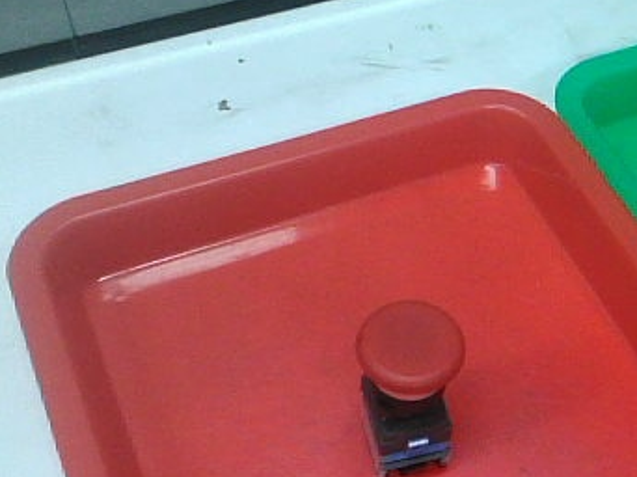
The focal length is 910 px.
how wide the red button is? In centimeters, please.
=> To fit around the red button, the fingers should spread 3.7 centimeters.
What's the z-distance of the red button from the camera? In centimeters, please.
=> The photo places the red button at a depth of 31.6 centimeters.
